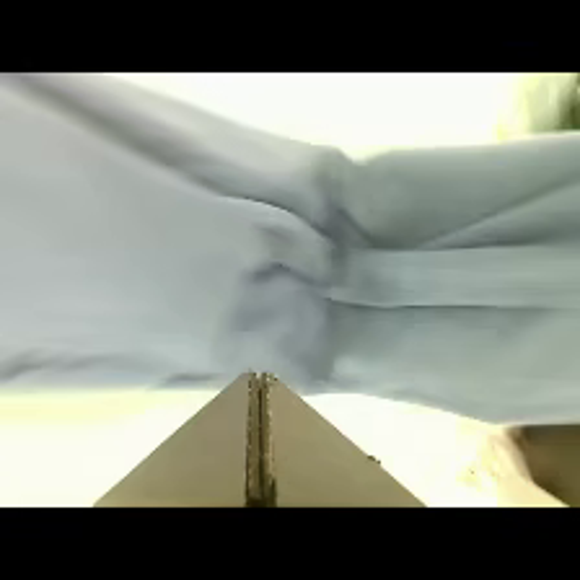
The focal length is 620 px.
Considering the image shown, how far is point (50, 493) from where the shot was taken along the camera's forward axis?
0.331 m

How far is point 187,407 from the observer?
14.82 inches

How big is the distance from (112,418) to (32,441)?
0.044 m

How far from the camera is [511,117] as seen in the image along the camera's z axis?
56.5cm

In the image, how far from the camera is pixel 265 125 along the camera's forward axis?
0.401 metres

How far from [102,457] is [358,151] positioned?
0.886 feet

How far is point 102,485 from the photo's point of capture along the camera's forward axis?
1.143ft

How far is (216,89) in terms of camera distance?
0.375 meters

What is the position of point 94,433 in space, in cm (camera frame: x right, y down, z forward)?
(-9.8, 7.4, 34.5)

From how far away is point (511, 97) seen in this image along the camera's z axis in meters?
0.563

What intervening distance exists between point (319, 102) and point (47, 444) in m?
0.278

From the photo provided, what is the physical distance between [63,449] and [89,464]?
0.018 m

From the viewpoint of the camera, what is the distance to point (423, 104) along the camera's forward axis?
489mm

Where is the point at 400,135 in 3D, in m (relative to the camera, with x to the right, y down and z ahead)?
(0.099, -0.126, 0.475)

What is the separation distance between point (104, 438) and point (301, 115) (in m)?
0.242

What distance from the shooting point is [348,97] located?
1.447 feet

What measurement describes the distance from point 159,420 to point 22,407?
0.079 meters

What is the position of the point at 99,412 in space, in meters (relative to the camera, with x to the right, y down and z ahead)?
(-0.095, 0.063, 0.346)
